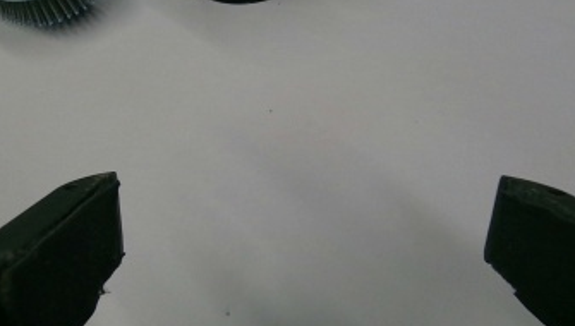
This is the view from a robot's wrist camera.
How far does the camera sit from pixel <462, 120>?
Close to 19.9 centimeters.
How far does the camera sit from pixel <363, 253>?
Close to 15.7 centimeters.
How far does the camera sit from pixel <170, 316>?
Close to 14.3 centimeters.
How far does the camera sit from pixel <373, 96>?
Close to 21.2 centimeters.
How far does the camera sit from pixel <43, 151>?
Close to 19.6 centimeters.
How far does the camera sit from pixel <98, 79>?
Close to 23.1 centimeters.
